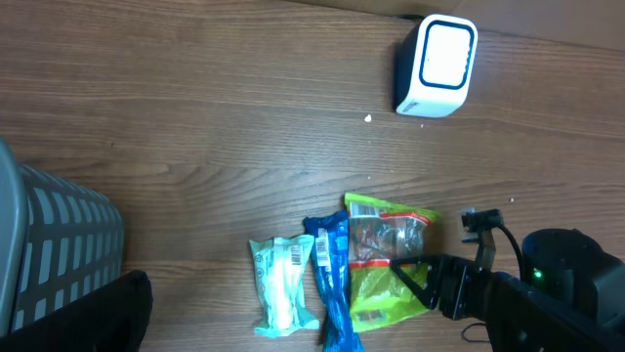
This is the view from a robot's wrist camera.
Is the green packet near (389, 224) within a radius of 210 mm around the gripper fingertips? Answer yes or no.
Answer: no
Is the teal packet near (280, 254) less than 200 mm from the gripper's fingertips? Answer yes or no.
Answer: no
The blue packet near (326, 228) sits on which side of the fingers, left or right?
Answer: right
How far forward along the gripper's pointing direction does the blue packet near (326, 228) sit relative to the gripper's fingertips? Give it in mm. A rough figure will do.
Answer: 280 mm
